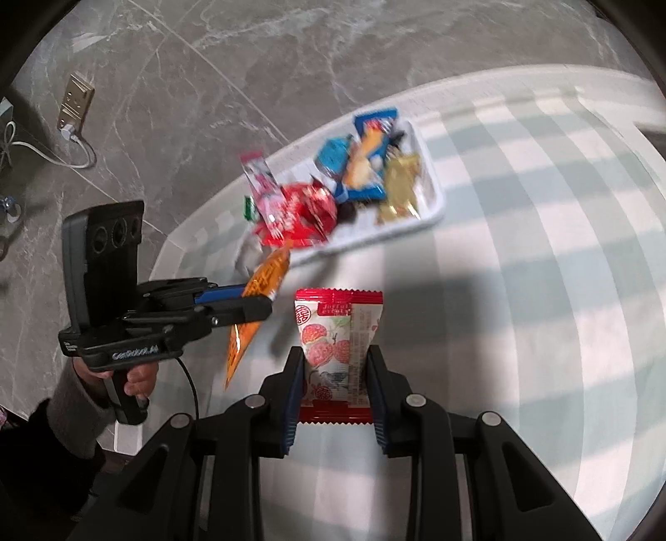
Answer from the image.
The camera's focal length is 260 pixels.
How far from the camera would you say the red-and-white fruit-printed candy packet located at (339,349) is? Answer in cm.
The estimated depth of the red-and-white fruit-printed candy packet located at (339,349) from the camera is 10.7 cm.
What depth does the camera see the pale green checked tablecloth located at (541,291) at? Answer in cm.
Measured from the camera, the pale green checked tablecloth located at (541,291) is 14.5 cm away.
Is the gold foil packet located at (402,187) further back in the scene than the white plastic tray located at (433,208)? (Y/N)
Y
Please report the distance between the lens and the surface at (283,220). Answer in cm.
The scene depth at the surface at (283,220) is 27.6 cm.
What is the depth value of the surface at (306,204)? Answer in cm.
From the lens, the surface at (306,204) is about 27.4 cm away.
